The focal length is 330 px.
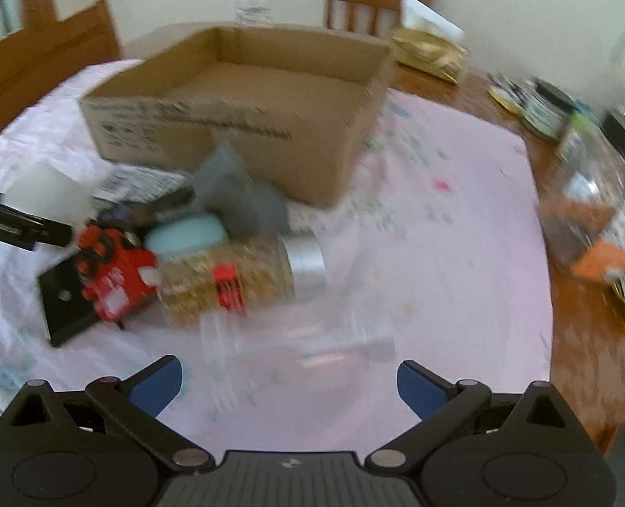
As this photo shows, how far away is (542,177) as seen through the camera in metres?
0.33

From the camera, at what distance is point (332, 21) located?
1060mm

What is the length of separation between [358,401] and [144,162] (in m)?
0.27

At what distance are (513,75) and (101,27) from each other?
1.38 meters

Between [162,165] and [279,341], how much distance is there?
0.19 m

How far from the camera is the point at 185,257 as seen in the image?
0.18 metres

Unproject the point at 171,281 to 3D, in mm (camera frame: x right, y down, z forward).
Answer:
(-74, 14, 165)

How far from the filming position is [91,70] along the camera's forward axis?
46.7cm

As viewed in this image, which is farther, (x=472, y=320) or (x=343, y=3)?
(x=343, y=3)

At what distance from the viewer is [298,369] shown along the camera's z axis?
0.18 meters

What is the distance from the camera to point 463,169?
0.31m

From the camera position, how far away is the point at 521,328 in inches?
8.10

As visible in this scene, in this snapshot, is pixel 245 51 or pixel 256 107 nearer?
pixel 256 107

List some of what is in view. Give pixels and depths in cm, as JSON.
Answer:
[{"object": "jar", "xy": [234, 271], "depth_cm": 17.0}, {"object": "cardboard box", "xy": [234, 119], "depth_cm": 21.1}, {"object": "train", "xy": [117, 271], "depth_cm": 16.8}]

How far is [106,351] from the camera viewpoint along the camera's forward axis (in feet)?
0.58

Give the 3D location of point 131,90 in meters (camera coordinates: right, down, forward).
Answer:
(-0.190, -0.182, 0.290)

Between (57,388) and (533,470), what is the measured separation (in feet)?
0.78

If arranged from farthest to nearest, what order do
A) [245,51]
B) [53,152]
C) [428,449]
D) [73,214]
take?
[245,51] > [53,152] > [73,214] > [428,449]
